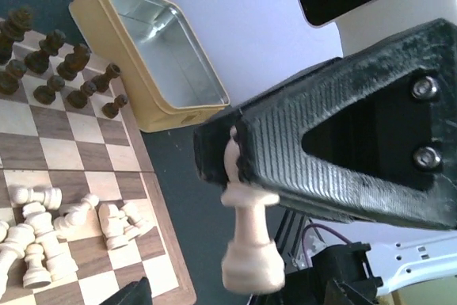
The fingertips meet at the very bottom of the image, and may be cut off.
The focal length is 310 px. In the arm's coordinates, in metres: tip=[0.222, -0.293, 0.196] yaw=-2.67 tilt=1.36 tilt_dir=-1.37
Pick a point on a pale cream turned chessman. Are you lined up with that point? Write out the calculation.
Pale cream turned chessman: pixel (20, 237)
Where the gripper would land if lowered vertically: below the image
Offset right in the image ≈ -0.037 m
Offset up in the image ≈ 0.069 m
Image right, in the arm's axes = (cos(yaw), sin(yaw)) = (cos(-2.67), sin(-2.67)) = (-0.891, -0.454)
Image up, in the arm's axes = (-sin(yaw), cos(yaw)) = (0.454, -0.891)
Move = offset right · image right + offset up · image up = -0.037 · (-0.891, -0.454) + 0.069 · (0.454, -0.891) = (0.064, -0.045) m
Goal = tip + move = (0.222, -0.293) + (0.064, -0.045) = (0.286, -0.338) m
Length of the move = √(0.064² + (-0.045)²) = 0.078 m
Lined up (within 0.02 m)? 0.078 ≥ 0.02, so no
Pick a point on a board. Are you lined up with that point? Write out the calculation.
Board: pixel (81, 152)
Where the gripper would land if lowered vertically: below the image
Offset right in the image ≈ -0.028 m
Offset up in the image ≈ 0.169 m
Image right, in the arm's axes = (cos(yaw), sin(yaw)) = (cos(-2.67), sin(-2.67)) = (-0.891, -0.454)
Image up, in the arm's axes = (-sin(yaw), cos(yaw)) = (0.454, -0.891)
Move = offset right · image right + offset up · image up = -0.028 · (-0.891, -0.454) + 0.169 · (0.454, -0.891) = (0.102, -0.138) m
Goal = tip + move = (0.222, -0.293) + (0.102, -0.138) = (0.324, -0.431) m
Length of the move = √(0.102² + (-0.138)²) = 0.172 m
Lined up (within 0.02 m)? 0.172 ≥ 0.02, so no
